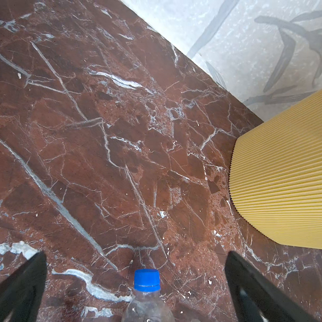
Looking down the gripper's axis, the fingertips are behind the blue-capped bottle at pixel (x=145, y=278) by 6.5 cm.
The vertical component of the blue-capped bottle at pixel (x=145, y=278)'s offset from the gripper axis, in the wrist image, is 11.5 cm down.
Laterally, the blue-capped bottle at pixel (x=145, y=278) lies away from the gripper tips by 1.4 cm to the right.
